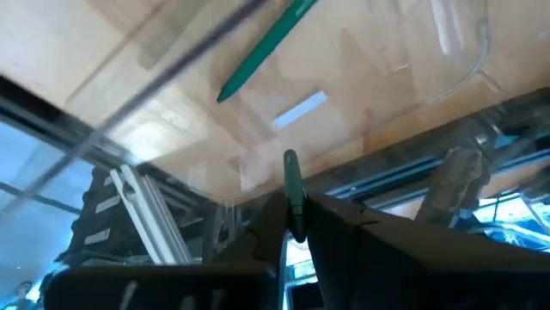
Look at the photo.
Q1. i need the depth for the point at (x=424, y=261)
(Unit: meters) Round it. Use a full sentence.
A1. The distance between the lens and the point at (x=424, y=261) is 0.04 m.

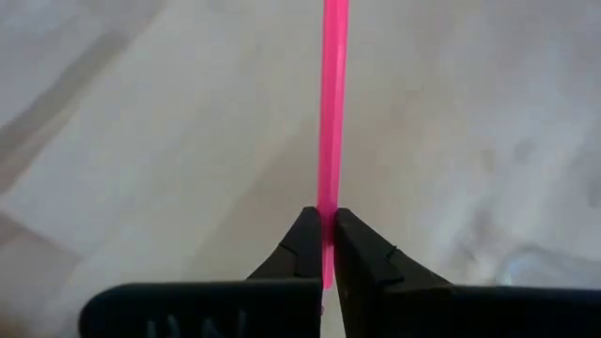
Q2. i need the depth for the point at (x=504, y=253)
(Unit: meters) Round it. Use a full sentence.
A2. The distance between the lens and the point at (x=504, y=253) is 0.23 m.

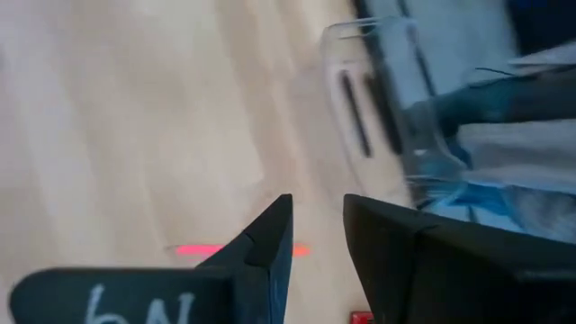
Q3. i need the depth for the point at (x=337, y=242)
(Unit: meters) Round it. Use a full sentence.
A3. The distance between the lens and the point at (x=337, y=242) is 0.44 m.

